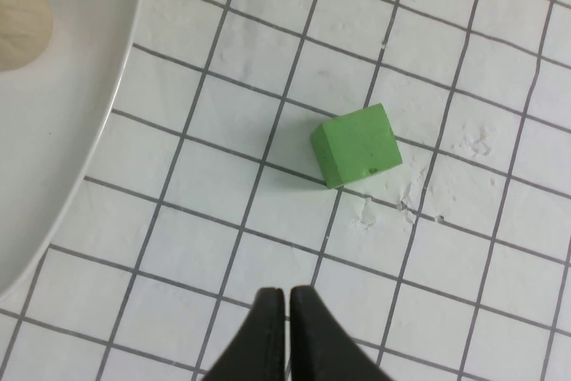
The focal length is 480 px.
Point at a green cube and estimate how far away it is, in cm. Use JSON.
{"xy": [355, 147], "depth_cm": 25.1}
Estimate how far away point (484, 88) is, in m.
0.30
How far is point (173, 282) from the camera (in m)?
0.27
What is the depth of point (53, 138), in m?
0.27
